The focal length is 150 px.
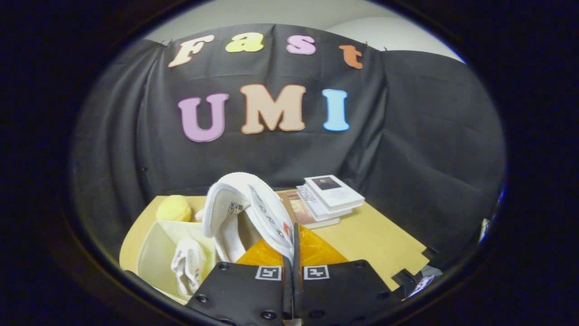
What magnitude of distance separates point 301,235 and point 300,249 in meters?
0.025

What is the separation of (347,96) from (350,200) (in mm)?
780

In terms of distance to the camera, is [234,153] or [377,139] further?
[377,139]

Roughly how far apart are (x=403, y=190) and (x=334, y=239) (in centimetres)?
74.1

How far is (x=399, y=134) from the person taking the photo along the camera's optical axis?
2.760 feet

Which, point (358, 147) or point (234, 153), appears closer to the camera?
point (234, 153)

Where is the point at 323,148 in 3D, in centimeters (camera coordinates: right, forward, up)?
(19.9, 95.6, 15.5)

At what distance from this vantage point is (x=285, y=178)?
3.174 ft

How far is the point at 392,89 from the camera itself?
783mm

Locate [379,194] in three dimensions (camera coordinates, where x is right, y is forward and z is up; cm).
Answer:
(69.3, 102.7, -23.9)

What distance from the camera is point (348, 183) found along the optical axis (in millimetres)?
1067

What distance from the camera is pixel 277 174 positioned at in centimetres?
95.0

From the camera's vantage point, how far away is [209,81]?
0.587m

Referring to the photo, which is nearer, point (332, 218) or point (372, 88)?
point (332, 218)

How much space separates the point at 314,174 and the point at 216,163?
63.0 centimetres

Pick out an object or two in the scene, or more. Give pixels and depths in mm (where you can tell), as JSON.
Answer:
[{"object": "tan table", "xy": [384, 240], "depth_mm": 414}, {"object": "white shoe", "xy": [253, 203]}, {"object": "dark bracket", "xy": [409, 277]}, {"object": "orange translucent panel", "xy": [319, 251], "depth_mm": 90}, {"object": "cream storage box", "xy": [151, 253]}]

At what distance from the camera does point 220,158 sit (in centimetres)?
80.0

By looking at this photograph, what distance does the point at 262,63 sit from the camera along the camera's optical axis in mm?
621
